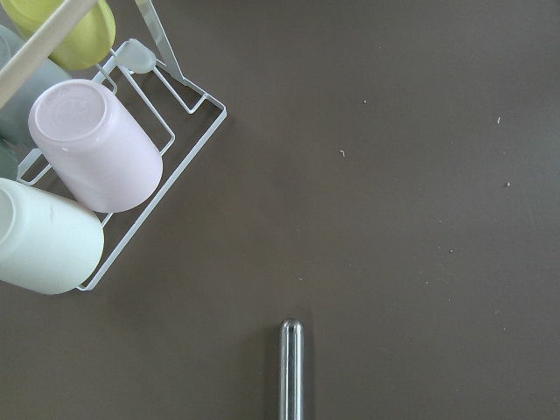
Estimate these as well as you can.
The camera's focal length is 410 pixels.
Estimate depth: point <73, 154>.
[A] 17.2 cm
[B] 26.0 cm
[B]
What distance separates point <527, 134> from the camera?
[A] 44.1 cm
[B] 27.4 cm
[A]
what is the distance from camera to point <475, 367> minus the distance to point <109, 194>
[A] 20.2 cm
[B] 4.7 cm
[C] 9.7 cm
[C]
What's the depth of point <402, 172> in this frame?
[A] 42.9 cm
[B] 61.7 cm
[A]
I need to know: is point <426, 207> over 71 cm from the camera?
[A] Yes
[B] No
[B]
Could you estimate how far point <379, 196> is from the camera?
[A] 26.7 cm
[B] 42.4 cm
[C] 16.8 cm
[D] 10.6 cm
[B]
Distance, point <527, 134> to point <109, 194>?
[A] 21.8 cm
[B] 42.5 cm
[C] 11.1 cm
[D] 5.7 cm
[B]
